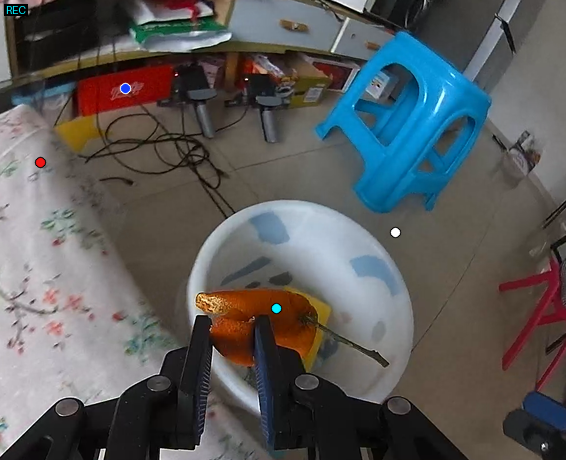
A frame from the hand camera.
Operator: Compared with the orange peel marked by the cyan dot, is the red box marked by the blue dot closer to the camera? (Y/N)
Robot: N.
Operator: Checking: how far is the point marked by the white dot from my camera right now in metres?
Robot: Around 0.813 m.
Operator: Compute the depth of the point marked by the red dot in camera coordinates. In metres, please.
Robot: Around 0.182 m.
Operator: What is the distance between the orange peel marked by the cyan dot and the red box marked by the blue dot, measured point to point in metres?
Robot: Around 0.788 m.
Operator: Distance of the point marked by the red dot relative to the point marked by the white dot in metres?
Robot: Around 0.815 m.
